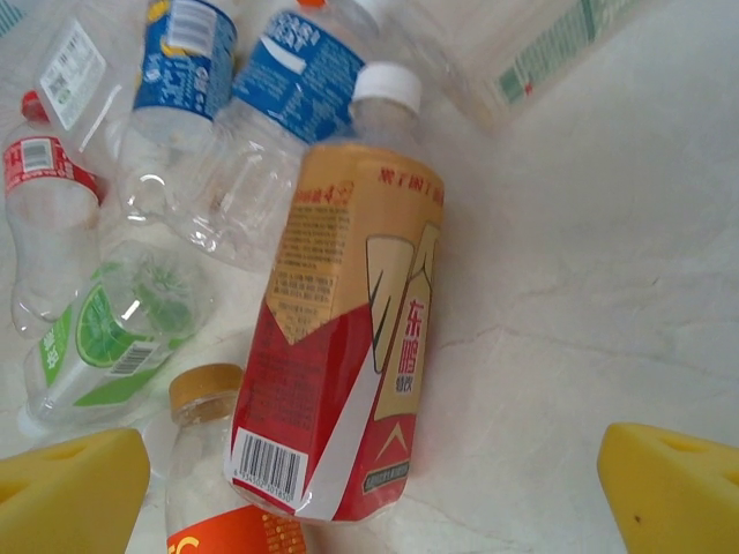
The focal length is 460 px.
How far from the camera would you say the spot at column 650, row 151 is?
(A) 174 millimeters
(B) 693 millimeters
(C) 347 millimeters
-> A
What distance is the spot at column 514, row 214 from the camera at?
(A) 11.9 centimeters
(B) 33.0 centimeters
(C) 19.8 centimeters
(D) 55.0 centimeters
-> C
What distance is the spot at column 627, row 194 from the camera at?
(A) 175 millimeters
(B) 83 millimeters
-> A
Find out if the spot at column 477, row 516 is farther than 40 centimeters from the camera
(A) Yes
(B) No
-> B
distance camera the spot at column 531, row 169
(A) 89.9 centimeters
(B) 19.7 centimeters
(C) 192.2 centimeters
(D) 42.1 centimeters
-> B
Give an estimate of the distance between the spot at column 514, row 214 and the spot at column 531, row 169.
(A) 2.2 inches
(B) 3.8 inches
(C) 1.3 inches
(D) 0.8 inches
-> D
